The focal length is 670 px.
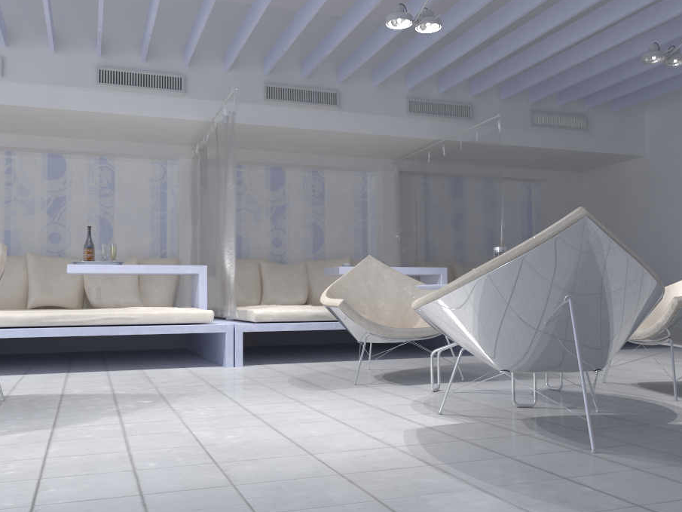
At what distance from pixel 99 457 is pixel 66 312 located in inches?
100

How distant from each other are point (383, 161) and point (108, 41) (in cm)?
314

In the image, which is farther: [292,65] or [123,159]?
[123,159]

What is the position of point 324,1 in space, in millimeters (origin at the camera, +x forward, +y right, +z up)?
(4472, -111, 1699)

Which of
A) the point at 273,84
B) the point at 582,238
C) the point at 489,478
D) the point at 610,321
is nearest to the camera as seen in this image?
the point at 489,478

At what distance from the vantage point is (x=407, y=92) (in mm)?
6415

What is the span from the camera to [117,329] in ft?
14.4

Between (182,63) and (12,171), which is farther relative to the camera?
(12,171)

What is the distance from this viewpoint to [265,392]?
3385 millimetres

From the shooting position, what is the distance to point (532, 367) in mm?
2361

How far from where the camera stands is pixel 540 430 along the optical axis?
2.38m

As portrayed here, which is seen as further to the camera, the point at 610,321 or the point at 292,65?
the point at 292,65

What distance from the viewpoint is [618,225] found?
7.78 meters

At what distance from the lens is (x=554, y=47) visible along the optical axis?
18.0ft

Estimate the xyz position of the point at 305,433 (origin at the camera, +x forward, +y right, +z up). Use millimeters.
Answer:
(2343, -125, -626)

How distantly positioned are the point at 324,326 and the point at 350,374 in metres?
0.77

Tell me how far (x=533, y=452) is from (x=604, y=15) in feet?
13.1

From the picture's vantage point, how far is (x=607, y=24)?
4.95m

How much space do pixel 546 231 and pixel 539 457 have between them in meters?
0.70

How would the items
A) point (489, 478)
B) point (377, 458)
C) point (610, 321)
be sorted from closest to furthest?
1. point (489, 478)
2. point (377, 458)
3. point (610, 321)

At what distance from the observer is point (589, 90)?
660 cm

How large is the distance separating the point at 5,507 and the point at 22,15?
15.7 feet

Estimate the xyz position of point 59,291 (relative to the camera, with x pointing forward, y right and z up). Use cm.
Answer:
(596, -253, -32)
